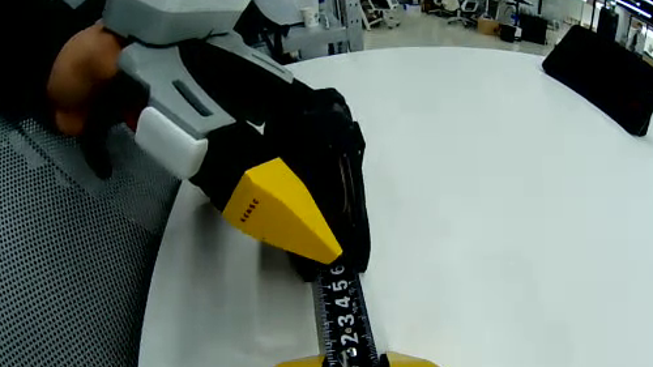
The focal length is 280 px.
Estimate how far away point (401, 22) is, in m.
3.44
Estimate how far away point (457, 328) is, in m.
0.13
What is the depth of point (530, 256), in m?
0.14
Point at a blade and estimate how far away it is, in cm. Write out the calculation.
Pixel: (341, 311)
Endpoints: (318, 332), (369, 320)
Apparent size = √((369 − 318)² + (332 − 320)²) = 52 px
True size ≈ 2.4 cm
Depth = focal length × true size ÷ apparent size = 280 × 2.4 ÷ 52 = 12.9 cm
